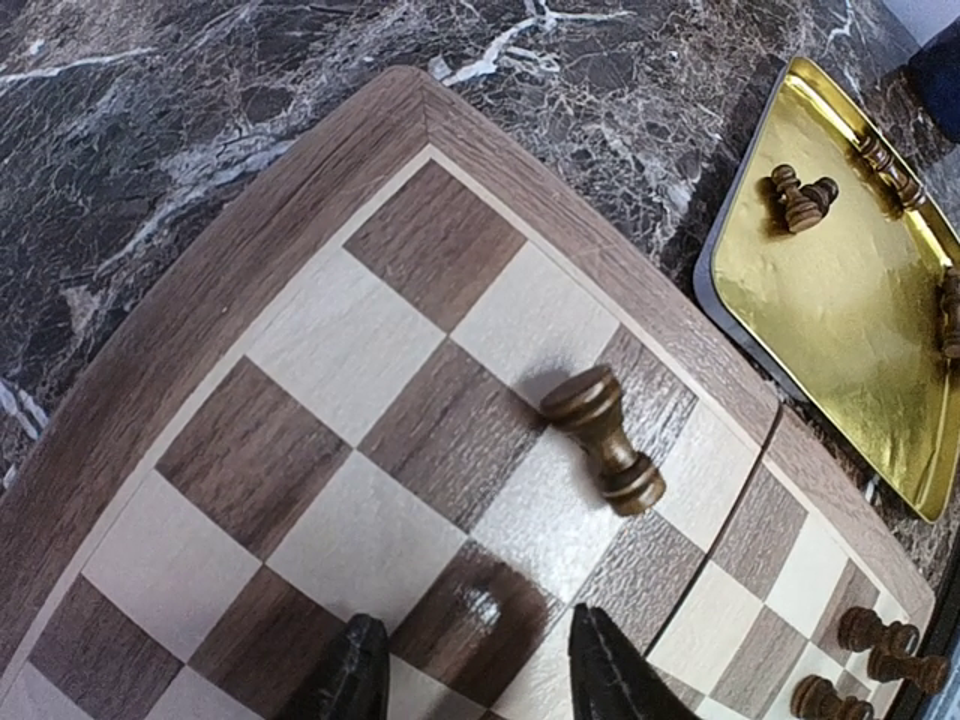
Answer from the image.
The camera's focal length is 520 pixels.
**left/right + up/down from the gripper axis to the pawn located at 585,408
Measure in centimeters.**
right: 2.1 / up: 3.7

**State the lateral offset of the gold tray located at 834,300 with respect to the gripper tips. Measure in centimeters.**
right: 15.0

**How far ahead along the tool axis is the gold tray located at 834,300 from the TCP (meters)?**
0.109

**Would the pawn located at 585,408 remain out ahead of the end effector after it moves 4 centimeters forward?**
Nope.

